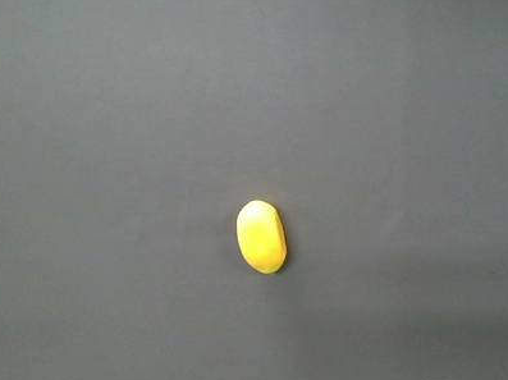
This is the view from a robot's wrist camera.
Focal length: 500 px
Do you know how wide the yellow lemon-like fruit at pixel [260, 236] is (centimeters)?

Approximately 5.5 cm.

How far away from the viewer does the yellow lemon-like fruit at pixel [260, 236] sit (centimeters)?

Approximately 55.4 cm.

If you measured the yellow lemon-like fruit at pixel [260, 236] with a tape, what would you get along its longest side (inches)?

Approximately 3.4 in.

